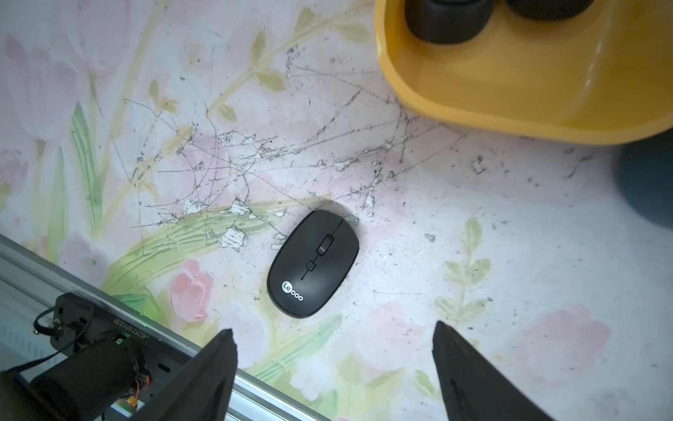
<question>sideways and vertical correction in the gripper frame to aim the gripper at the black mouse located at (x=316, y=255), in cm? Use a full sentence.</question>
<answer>Aligning the claw with the black mouse located at (x=316, y=255) in the end effector's frame takes 1.5 centimeters to the left and 3.1 centimeters down.</answer>
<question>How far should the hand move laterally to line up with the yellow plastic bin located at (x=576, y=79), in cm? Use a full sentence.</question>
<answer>Relative to the jaws, the side-to-side position of the yellow plastic bin located at (x=576, y=79) is 16.9 centimeters to the right.</answer>
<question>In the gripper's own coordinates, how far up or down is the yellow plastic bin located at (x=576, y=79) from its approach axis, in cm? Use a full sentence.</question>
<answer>In the gripper frame, the vertical correction needed to align with the yellow plastic bin located at (x=576, y=79) is 8.9 centimeters up.</answer>
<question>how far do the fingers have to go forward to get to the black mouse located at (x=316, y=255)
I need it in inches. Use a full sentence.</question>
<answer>Projected onto the approach axis, the distance from the fingertips to the black mouse located at (x=316, y=255) comes to 3.7 inches.</answer>
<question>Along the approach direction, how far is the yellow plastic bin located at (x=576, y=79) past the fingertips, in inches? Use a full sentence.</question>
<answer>The yellow plastic bin located at (x=576, y=79) lies ahead of the gripper tips, along the gripper axis, by 4.9 inches.</answer>
